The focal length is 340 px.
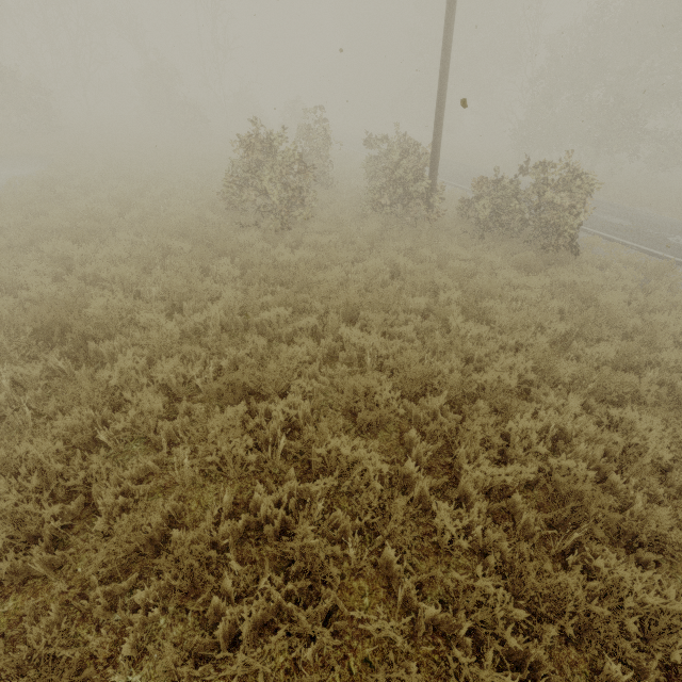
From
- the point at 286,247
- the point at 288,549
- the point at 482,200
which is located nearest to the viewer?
the point at 288,549

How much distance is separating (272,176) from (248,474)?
8067 mm

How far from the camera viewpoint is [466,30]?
35.0 meters

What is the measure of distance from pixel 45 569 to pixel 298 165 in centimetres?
1004

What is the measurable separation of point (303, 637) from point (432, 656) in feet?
3.63

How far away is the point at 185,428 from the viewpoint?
4.56 meters

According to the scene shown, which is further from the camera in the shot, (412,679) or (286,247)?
(286,247)

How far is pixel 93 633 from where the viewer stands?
283cm

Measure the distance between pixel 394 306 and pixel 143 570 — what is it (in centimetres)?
580

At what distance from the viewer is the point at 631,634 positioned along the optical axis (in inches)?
120

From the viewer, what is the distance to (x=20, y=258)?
7305 millimetres

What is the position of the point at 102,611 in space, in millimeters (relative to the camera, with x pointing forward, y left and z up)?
(2801, 1956, -2219)

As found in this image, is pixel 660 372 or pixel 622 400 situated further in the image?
pixel 660 372

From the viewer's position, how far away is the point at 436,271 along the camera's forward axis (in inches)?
357

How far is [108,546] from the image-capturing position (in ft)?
9.78

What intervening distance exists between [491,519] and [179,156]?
865 inches

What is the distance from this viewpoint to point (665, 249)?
39.5 feet

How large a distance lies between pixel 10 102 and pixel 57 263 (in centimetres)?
2058

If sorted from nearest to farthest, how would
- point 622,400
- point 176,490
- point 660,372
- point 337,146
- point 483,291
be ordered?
point 176,490 < point 622,400 < point 660,372 < point 483,291 < point 337,146

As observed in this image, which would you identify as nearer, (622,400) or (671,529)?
(671,529)

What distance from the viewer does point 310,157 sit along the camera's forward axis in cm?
1402

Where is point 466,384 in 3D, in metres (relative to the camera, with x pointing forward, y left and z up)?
(5.34, -1.96, -0.68)
